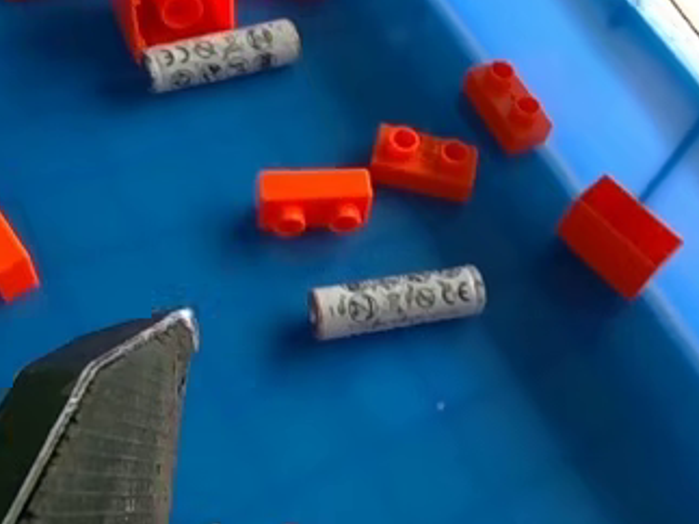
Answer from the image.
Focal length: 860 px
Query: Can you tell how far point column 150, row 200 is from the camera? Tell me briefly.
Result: It's 0.24 metres away.
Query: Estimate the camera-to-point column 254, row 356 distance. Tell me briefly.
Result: I'd estimate 0.22 metres.
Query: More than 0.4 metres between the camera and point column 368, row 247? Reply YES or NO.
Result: NO.
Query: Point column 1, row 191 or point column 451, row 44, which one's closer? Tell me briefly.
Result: That's point column 1, row 191.
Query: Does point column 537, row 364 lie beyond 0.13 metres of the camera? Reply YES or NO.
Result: YES.
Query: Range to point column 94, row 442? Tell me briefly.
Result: It's 0.07 metres away.
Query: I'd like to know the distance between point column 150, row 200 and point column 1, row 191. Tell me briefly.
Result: Roughly 0.04 metres in a straight line.
